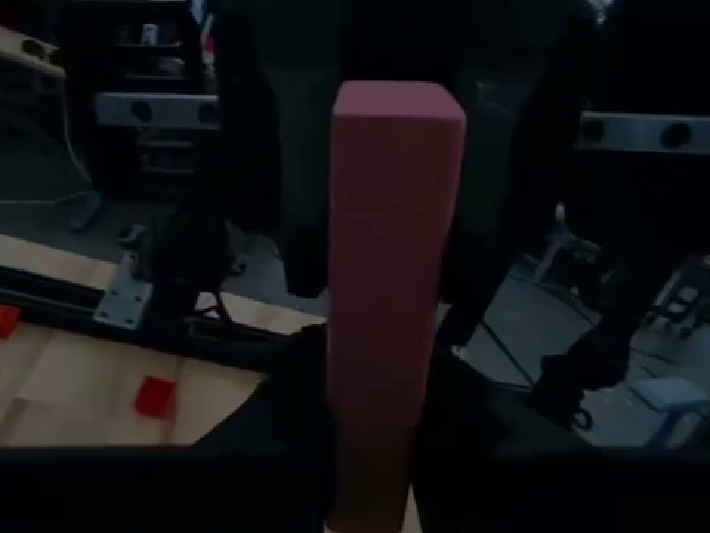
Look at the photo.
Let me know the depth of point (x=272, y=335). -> Estimated at 655 millimetres.
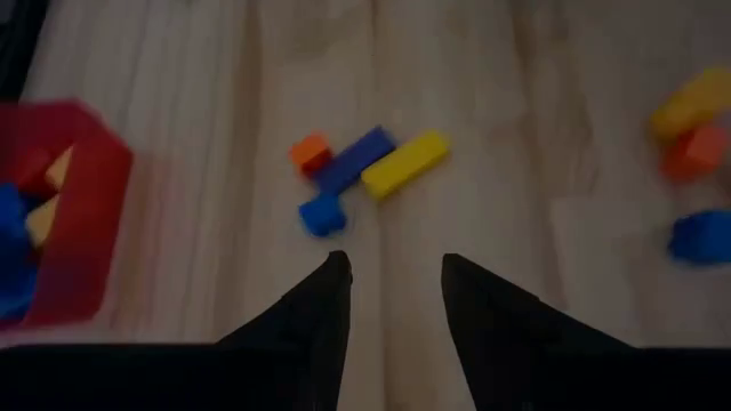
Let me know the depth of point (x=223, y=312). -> Estimated at 301 millimetres.
